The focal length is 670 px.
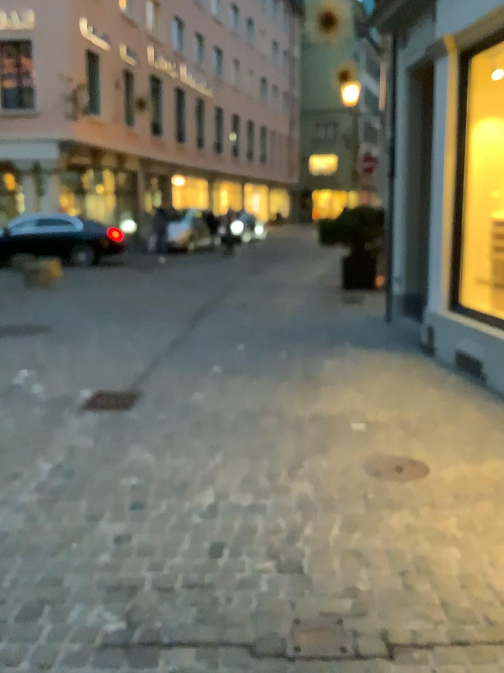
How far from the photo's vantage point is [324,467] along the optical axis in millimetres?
3482

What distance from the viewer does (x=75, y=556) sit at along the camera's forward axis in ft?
8.67

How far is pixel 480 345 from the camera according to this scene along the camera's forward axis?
16.4 ft

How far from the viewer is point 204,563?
8.42 ft

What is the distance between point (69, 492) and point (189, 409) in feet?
4.77

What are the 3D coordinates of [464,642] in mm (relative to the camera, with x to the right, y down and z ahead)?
(643, 921, 2061)

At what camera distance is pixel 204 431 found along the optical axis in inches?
164

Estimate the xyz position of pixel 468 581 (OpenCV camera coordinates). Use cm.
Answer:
(76, 86, 239)

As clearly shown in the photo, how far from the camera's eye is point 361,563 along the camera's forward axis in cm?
254

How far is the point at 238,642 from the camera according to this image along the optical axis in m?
2.10

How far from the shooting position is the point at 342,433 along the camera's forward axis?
401cm

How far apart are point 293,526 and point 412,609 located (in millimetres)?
707

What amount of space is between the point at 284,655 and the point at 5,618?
95 cm

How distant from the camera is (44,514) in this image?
3036 mm

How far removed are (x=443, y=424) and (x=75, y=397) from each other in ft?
8.54

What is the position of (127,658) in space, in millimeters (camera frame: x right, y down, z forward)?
(-373, 961, 2040)
